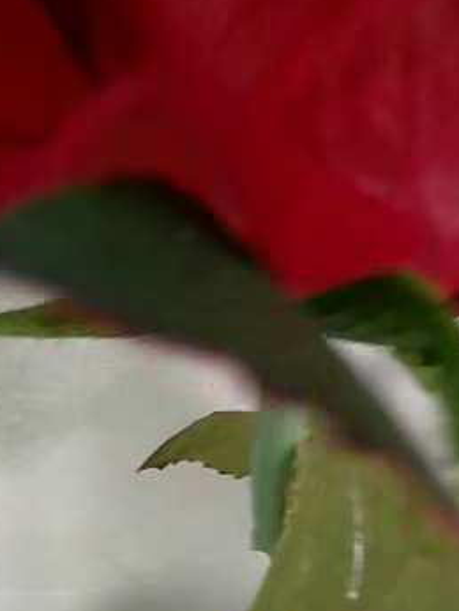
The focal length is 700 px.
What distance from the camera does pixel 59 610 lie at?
0.120 meters

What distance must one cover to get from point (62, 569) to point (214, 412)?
42 millimetres

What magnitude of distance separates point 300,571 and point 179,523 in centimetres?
4.9

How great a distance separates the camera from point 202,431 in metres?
0.106

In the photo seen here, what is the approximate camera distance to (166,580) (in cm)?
11.6

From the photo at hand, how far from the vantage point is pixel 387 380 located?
0.102 m

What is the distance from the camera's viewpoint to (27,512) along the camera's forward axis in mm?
116

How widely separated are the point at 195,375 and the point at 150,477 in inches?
0.77

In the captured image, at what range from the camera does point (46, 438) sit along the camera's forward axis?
112 mm

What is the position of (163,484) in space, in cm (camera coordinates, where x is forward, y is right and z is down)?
(11.2, -1.1, 2.9)

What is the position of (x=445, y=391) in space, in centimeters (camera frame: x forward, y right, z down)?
(10.2, 3.2, 1.3)

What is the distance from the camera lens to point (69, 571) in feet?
0.387

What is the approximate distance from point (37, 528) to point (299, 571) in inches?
2.53

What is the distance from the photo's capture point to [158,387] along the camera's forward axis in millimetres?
108

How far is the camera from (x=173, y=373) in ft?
0.350

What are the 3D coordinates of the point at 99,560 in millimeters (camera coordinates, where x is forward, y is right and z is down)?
(117, -23, 44)
